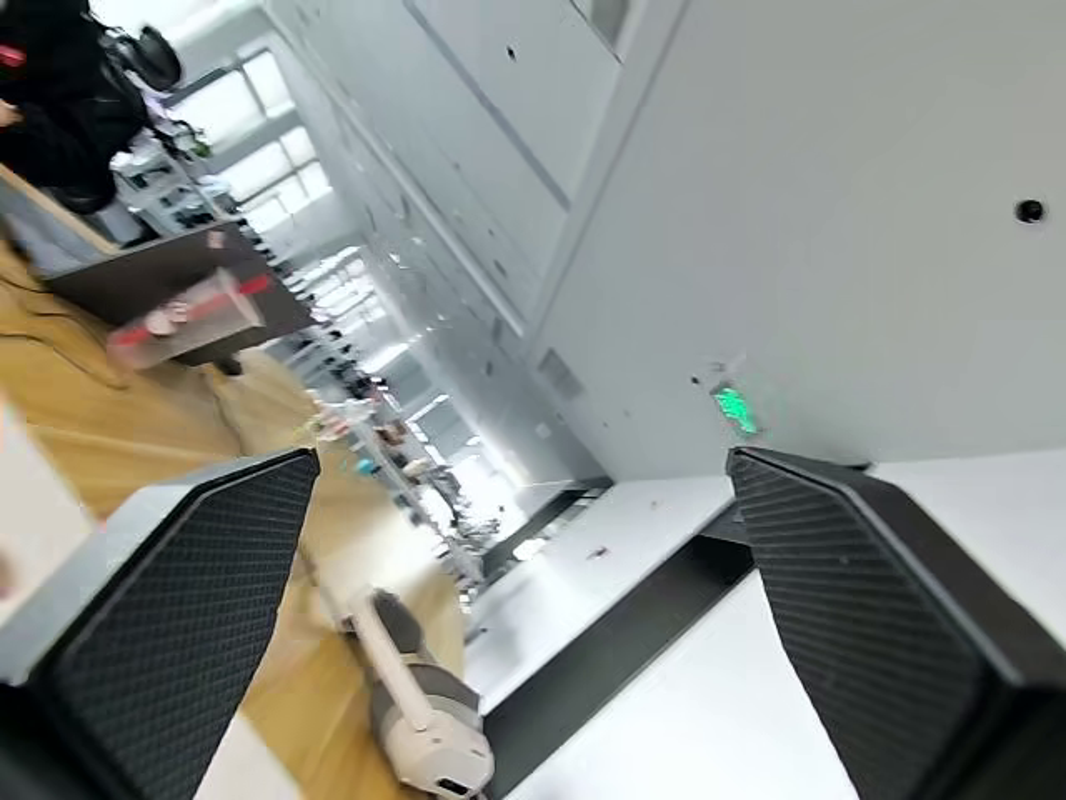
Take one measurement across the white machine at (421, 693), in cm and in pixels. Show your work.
Physical span ≈ 10.6 cm
Opposite edges: (372, 705), (463, 684)
Span in pixels = √((463 − 372)² + (705 − 684)²) = 93 px
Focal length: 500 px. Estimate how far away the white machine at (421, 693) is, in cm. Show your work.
Depth = focal length × physical span / span in pixels = 500 × 10.6 / 93 = 57.0 cm
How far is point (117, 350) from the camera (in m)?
0.64
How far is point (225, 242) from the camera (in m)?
0.64
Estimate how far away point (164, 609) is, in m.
0.06
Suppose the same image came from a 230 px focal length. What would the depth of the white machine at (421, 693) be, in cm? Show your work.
Depth = focal length × physical span / span in pixels = 230 × 10.6 / 93 = 26.2 cm
